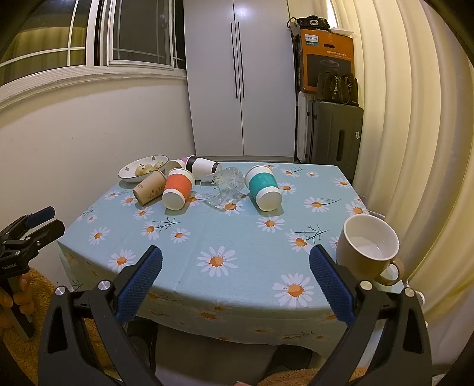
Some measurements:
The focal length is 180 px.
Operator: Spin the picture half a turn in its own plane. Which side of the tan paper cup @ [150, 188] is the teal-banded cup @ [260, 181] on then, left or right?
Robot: left
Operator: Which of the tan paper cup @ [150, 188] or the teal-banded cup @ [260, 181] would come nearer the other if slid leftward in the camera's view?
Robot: the teal-banded cup
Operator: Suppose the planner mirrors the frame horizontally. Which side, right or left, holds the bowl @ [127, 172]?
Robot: right
